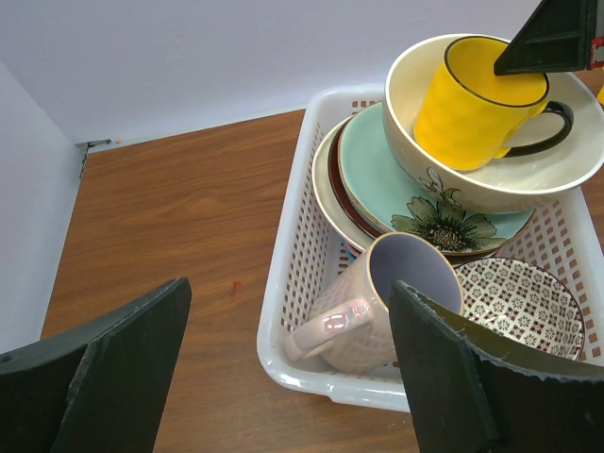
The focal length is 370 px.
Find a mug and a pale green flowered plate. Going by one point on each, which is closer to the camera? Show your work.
Mug: pixel (346, 329), depth ≈ 25.3 cm
Pale green flowered plate: pixel (389, 198), depth ≈ 35.1 cm
Depths: 25.3 < 35.1
Answer: mug
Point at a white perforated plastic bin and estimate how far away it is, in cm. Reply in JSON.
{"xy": [559, 243], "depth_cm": 32.0}
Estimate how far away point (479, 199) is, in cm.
27.6
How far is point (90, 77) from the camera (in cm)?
53.7
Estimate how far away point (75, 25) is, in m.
0.478
